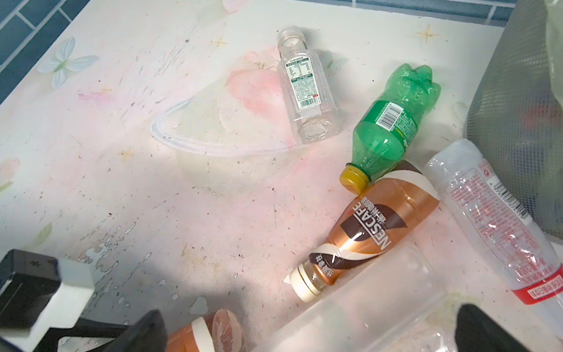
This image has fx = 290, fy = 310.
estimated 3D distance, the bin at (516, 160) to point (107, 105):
550 millimeters
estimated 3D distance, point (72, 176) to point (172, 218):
178 millimeters
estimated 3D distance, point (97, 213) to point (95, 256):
53 millimeters
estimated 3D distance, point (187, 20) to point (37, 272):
457 millimeters
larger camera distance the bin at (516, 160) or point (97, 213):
point (97, 213)
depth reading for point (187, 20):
530 millimeters
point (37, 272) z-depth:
202 millimeters
